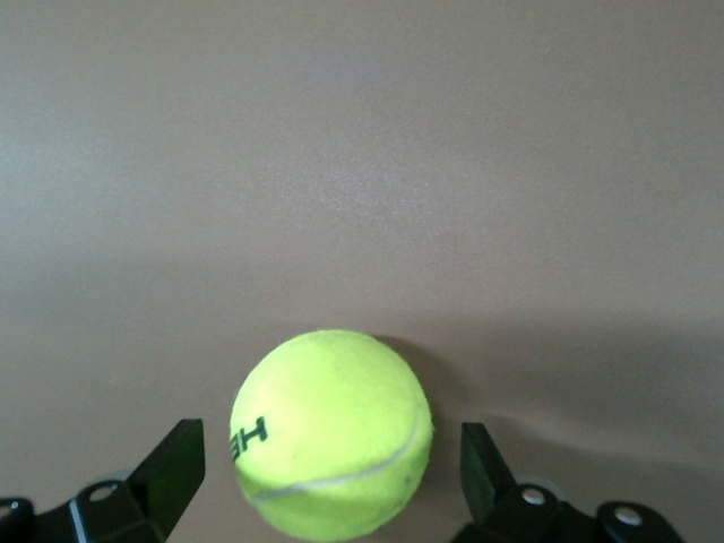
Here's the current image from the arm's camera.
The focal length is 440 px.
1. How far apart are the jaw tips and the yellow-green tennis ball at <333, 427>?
The yellow-green tennis ball at <333, 427> lies roughly 4.8 centimeters from the fingertips.
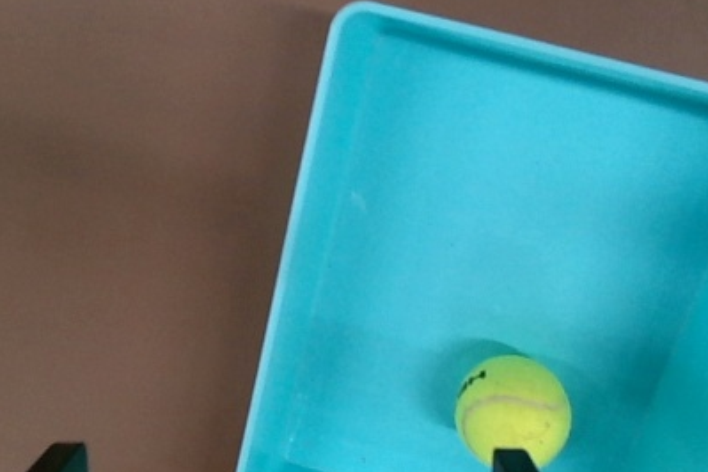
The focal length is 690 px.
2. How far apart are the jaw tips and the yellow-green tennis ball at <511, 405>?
The yellow-green tennis ball at <511, 405> lies roughly 24.4 centimeters from the fingertips.
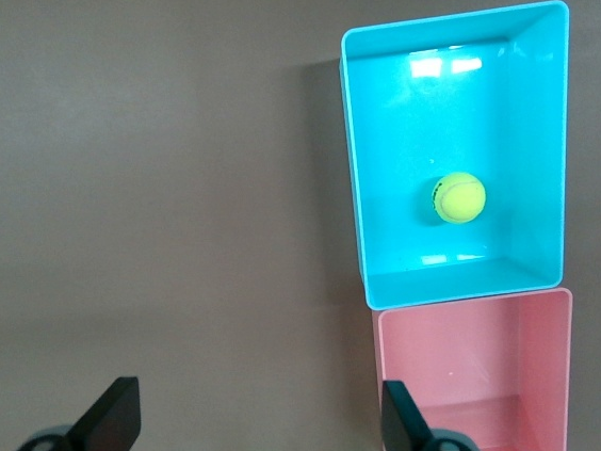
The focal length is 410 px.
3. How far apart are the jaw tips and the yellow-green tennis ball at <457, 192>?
The yellow-green tennis ball at <457, 192> lies roughly 43.3 centimeters from the fingertips.
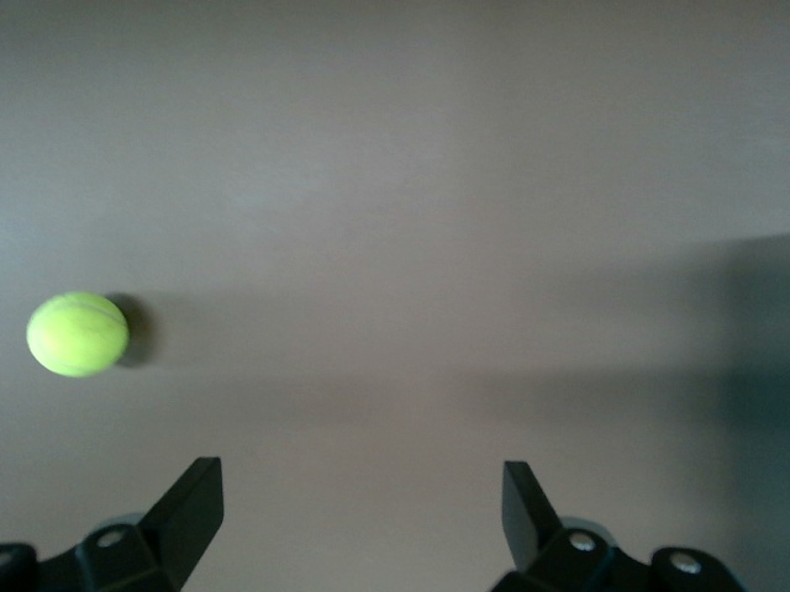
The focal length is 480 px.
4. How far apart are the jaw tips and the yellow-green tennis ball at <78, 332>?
The yellow-green tennis ball at <78, 332> lies roughly 29.3 centimeters from the fingertips.
